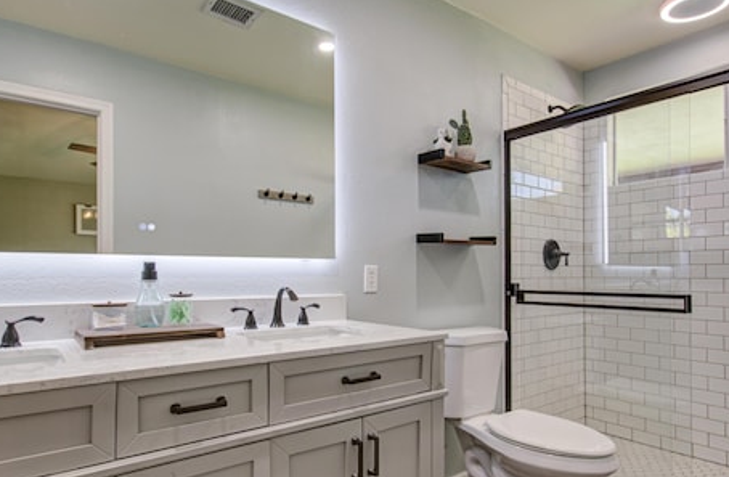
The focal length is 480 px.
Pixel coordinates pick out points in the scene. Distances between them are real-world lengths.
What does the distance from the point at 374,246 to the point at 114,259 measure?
1052 mm

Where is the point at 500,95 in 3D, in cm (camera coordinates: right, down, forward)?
(78, -83, 280)

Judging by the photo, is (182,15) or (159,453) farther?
(182,15)

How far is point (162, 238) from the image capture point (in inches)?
64.1

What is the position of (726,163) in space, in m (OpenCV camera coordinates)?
(2.02, -0.42, 2.69)

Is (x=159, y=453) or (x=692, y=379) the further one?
(x=692, y=379)

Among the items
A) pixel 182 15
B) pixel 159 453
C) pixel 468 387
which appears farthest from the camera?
pixel 468 387

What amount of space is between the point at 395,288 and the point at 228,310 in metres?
0.81

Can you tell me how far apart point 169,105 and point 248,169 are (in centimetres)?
35

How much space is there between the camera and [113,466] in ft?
3.13

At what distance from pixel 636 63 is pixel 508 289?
5.77 ft

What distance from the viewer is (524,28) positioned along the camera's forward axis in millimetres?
2843

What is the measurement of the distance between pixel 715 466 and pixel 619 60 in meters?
2.52

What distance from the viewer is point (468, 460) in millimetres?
2157

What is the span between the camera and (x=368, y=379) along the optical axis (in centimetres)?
141

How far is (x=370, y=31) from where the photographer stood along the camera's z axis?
87.3 inches

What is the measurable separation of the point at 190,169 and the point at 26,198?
19.6 inches

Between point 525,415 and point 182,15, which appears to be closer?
point 182,15

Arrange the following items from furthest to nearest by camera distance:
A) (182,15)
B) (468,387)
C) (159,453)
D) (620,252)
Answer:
(620,252) > (468,387) > (182,15) > (159,453)

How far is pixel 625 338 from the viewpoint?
2722 millimetres

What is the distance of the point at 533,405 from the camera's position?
2.77m

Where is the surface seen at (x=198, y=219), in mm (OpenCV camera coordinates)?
(-593, -68, 1707)

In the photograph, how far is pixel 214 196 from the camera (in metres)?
1.76
